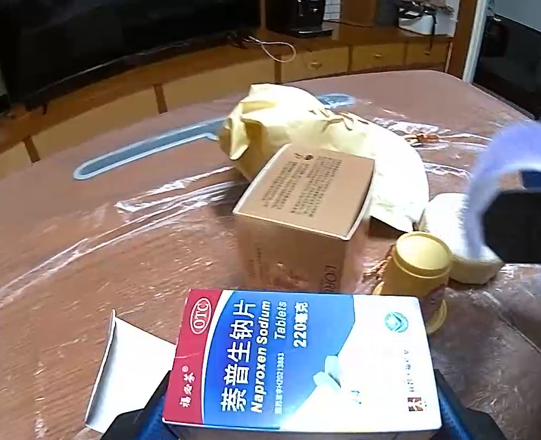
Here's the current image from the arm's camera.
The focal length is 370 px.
the camera and pixel column 208, row 62 less than 3.2 m apart? (yes/no)
yes
Which is farther from the spot the photo was taken from, pixel column 409, row 171 or pixel column 109, row 206?
pixel column 109, row 206
How far is pixel column 43, row 28 from where the picture was taken (metres)?
~1.196 m
Distance from pixel column 190, row 80 to pixel column 409, row 171 (metres)?
~1.523 m
